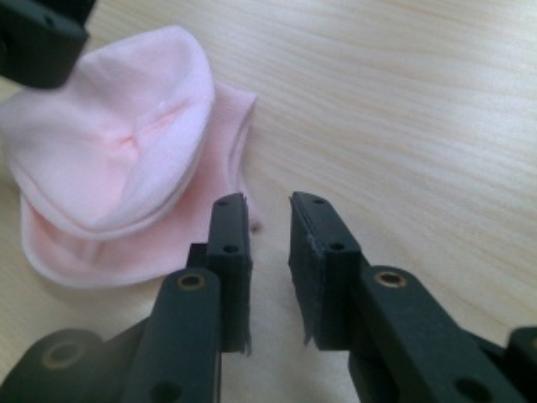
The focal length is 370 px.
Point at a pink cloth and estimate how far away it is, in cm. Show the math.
Location: (125, 141)
Edge pixels: (20, 184), (246, 134)
Apparent span = sqrt((246 - 20)^2 + (184 - 134)^2) = 231 px
True span: about 8.4 cm
Depth = focal length * true span / apparent span = 370 * 8.4 / 231 = 13.5 cm
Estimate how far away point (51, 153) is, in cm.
11.9
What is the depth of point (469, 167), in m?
0.141
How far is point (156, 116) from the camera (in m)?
0.129
